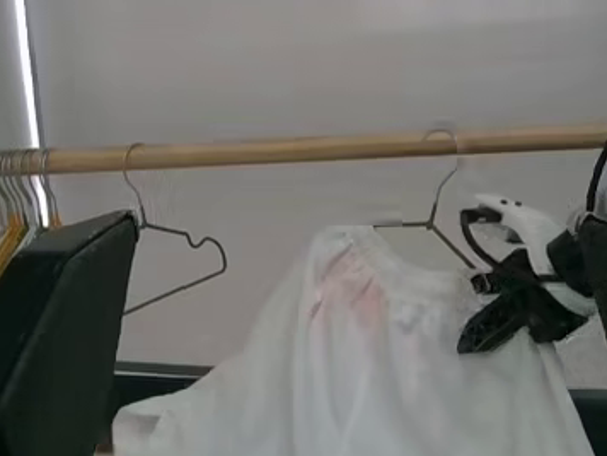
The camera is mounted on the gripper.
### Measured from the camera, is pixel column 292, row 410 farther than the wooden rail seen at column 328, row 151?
no

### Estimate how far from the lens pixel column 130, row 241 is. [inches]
I'd say 3.9 inches.

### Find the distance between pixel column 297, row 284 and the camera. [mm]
Its depth is about 639 millimeters.

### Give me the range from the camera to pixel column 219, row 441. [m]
Looks like 0.577 meters.

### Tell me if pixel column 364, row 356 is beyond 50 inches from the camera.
no

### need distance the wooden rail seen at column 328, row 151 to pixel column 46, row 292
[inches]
27.3 inches

